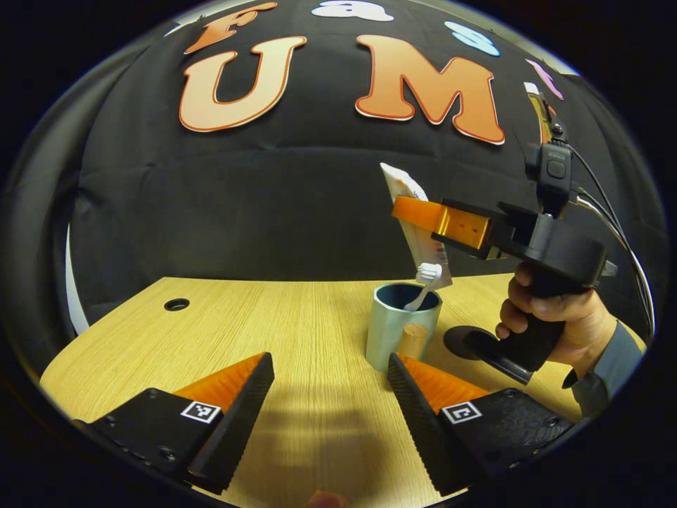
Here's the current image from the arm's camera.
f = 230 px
The distance between the lens and the spot at [340, 112] is 369 mm.
distance from the wooden desk @ [298, 331] to the pale blue cup @ [393, 331] is roughly 166 mm
Seen from the camera, the pale blue cup @ [393, 331] lies at a depth of 218 mm.
In camera coordinates, the white toothbrush @ [427, 276] has a depth of 171 mm.
The depth of the wooden desk @ [298, 331] is 324 mm.
The distance between the lens and the spot at [464, 269] is 538 mm.
In the real scene, the spot at [340, 112] and the white toothbrush @ [427, 276] are separated by 400 mm, point to point.
